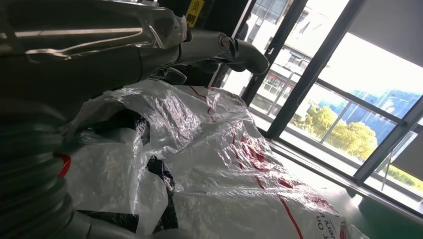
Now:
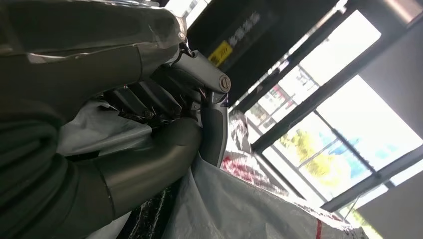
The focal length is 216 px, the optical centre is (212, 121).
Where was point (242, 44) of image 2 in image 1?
out of view
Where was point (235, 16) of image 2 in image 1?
out of view
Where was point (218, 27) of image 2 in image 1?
out of view
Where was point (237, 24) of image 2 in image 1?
out of view
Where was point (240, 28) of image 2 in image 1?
out of view
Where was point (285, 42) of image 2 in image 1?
out of view
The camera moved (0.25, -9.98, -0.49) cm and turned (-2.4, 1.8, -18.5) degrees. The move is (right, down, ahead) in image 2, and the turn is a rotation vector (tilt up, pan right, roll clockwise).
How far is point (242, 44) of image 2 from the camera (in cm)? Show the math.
Same point in image 1: out of view, so can't triangulate
Depth by eye ≈ 35.2 cm
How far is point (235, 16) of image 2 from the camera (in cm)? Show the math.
Same point in image 1: out of view, so can't triangulate
Depth by eye ≈ 34.5 cm
